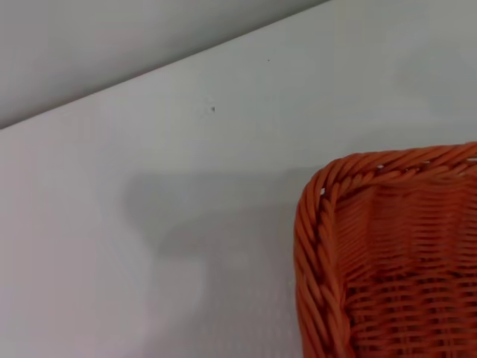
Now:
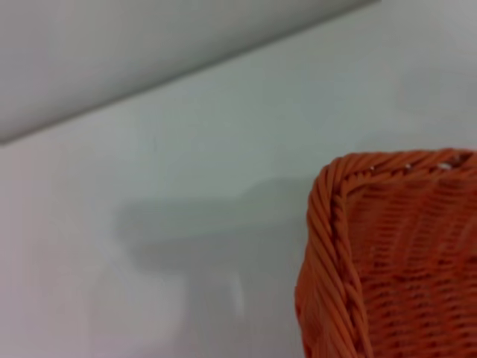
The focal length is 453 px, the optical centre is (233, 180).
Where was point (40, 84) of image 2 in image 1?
[77, 27]
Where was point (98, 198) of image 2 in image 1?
[149, 166]
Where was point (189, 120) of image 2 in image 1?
[252, 71]
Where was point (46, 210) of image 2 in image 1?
[89, 181]
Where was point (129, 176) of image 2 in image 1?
[184, 139]
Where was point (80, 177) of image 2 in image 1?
[127, 141]
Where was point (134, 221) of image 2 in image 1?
[193, 193]
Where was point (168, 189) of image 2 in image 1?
[232, 155]
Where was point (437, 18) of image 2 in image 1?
out of view
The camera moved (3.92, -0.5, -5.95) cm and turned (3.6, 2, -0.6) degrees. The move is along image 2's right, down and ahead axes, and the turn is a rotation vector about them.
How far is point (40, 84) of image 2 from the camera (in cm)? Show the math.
Same point in image 1: (77, 27)
Lens distortion: small
Corrected for the turn = (77, 27) rotated by (-3.6, -2, 0.6) degrees = (64, 55)
Disparity in y = 55 - 84 = -29 px
Pixels from centre = 55 - 180 = -125 px
Depth = (focal length * move down - pixels from centre * move ahead) / disparity = (453 * (-0.5) - (-125) * (-5.95)) / (-29) = (-226.5 - 743.75) / (-29) = -970.25 / (-29) = 33.5 cm
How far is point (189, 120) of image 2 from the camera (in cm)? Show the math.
Same point in image 1: (252, 71)
Lens distortion: small
Corrected for the turn = (252, 71) rotated by (-3.6, -2, 0.6) degrees = (237, 101)
Disparity in x = 237 - 189 = 48 px
Pixels from centre = 237 - 233 = 4 px
Depth = (focal length * move right - pixels from centre * move ahead) / disparity = (453 * 3.92 - 4 * (-5.95)) / 48 = (1775.76 - (-23.8)) / 48 = 1799.56 / 48 = 37.5 cm
